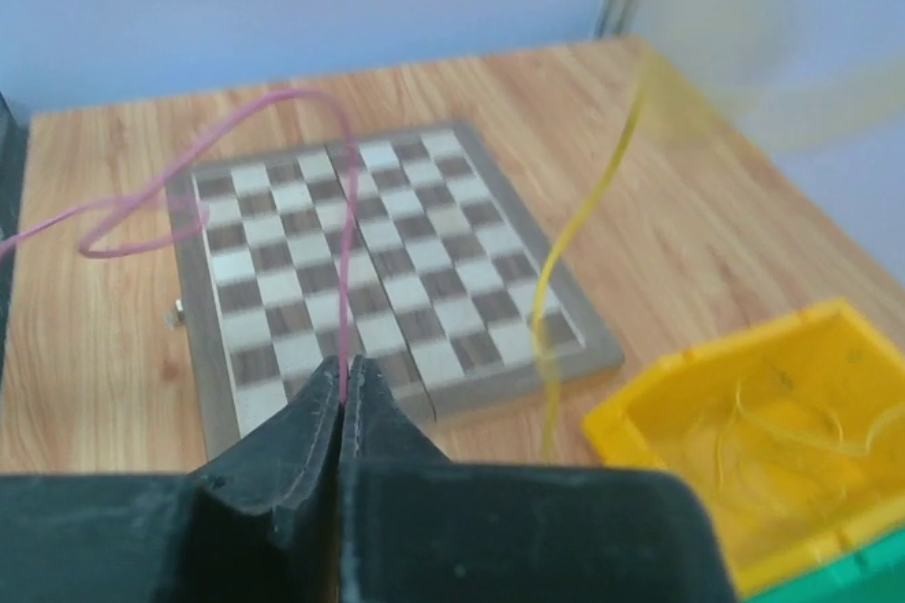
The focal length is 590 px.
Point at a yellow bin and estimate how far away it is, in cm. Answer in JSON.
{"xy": [793, 416], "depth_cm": 40.3}
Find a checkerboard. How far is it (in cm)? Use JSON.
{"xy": [451, 248], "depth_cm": 46.3}
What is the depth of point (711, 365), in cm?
35.2
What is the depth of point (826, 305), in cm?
36.8
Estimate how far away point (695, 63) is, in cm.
64.8
